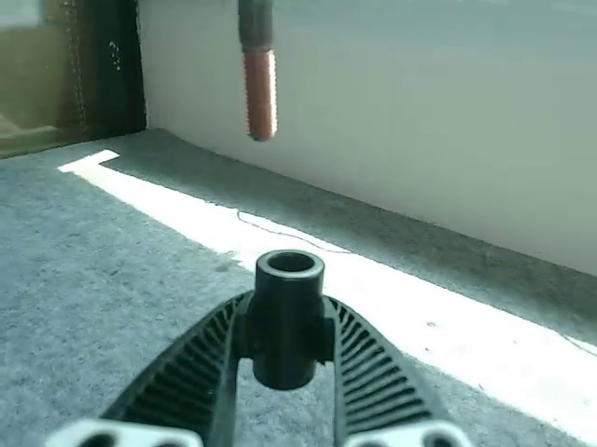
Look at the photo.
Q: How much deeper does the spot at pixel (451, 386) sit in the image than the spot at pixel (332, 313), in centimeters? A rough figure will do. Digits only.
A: 17
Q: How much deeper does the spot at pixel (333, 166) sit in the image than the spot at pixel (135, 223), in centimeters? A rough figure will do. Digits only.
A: 10
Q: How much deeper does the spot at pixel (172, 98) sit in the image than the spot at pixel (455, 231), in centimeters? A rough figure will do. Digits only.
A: 21
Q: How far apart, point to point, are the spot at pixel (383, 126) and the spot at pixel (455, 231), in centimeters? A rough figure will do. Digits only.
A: 15
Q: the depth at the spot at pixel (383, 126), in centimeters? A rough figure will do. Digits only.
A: 50
